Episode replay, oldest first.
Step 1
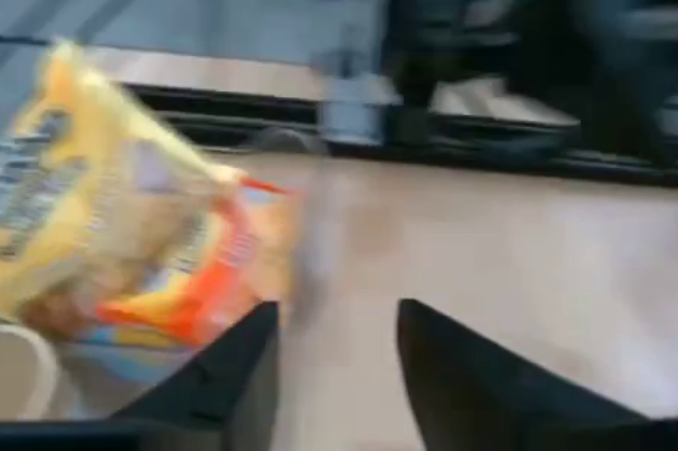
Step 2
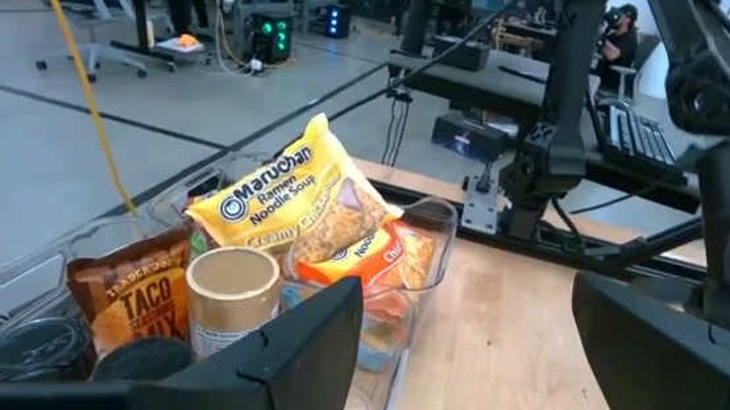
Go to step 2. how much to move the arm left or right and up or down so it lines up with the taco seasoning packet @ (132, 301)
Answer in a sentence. The horizontal and vertical correction to target the taco seasoning packet @ (132, 301) is 20.8 cm to the left and 9.8 cm down.
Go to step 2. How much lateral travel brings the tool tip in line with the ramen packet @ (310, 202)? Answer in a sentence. Measured sideways from the fingers, the position of the ramen packet @ (310, 202) is 11.2 cm to the left.
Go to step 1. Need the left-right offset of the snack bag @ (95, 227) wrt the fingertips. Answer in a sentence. The sideways correction needed to align the end effector with the snack bag @ (95, 227) is 11.6 cm to the left.
